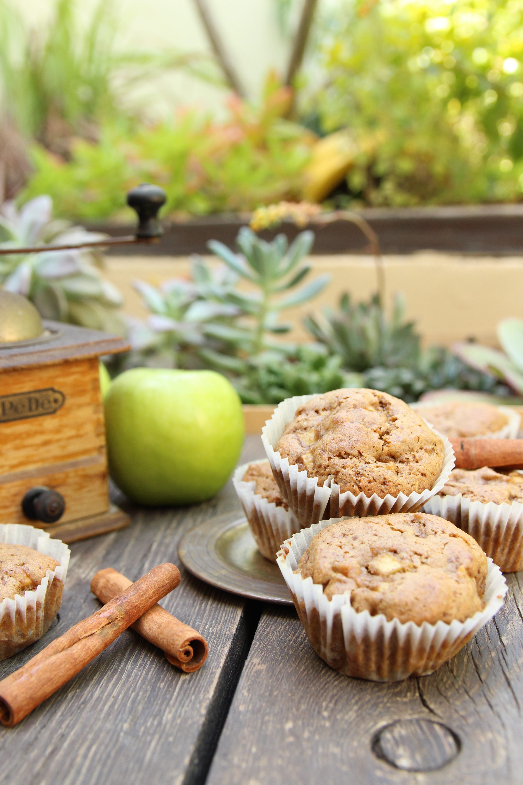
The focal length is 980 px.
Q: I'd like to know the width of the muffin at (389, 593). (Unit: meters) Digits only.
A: 0.071
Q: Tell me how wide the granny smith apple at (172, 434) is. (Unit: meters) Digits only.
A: 0.066
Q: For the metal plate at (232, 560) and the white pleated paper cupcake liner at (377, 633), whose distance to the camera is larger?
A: metal plate
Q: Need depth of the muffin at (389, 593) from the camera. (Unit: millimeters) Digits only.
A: 312
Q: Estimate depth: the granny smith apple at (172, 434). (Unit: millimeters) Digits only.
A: 477
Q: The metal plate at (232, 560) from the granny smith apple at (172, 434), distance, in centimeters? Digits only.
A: 9.2
